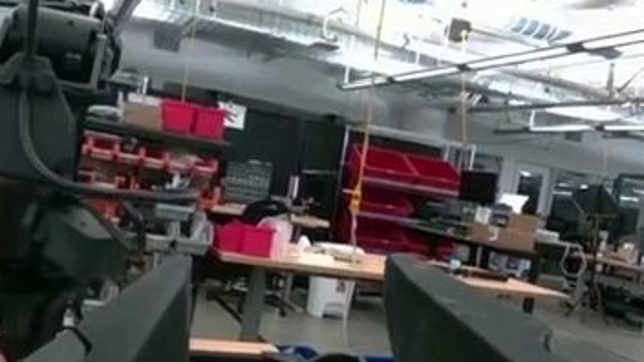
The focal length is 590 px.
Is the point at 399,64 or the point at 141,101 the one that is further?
the point at 399,64

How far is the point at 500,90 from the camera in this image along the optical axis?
5597mm

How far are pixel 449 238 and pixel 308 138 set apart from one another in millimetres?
1306

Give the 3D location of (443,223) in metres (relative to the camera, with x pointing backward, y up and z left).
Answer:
(-3.851, -0.266, -0.735)

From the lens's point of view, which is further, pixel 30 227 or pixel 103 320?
pixel 30 227

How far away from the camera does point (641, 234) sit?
18.149 feet

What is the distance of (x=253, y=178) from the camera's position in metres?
4.113

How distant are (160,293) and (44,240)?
33.0 cm

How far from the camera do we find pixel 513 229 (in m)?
3.800

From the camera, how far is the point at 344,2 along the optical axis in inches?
196.04

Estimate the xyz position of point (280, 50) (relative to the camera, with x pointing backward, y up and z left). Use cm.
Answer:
(-520.1, 114.9, 37.4)

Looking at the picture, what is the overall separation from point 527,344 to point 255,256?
2.380 m

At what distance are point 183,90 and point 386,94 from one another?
5.956 ft

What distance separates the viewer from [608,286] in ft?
17.735

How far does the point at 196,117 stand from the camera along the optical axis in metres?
2.301

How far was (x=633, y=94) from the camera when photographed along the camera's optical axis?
5.558 metres

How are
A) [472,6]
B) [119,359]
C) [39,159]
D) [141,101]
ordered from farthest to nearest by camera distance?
[472,6] → [141,101] → [39,159] → [119,359]

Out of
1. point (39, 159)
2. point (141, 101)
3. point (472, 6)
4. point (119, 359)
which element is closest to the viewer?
point (119, 359)

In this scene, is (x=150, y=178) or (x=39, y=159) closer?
(x=39, y=159)

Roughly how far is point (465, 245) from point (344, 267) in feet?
4.943

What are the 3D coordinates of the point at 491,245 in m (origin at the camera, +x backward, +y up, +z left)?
(-3.773, -0.390, -0.997)

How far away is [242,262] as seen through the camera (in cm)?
237.4

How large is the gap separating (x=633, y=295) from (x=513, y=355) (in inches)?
234.92
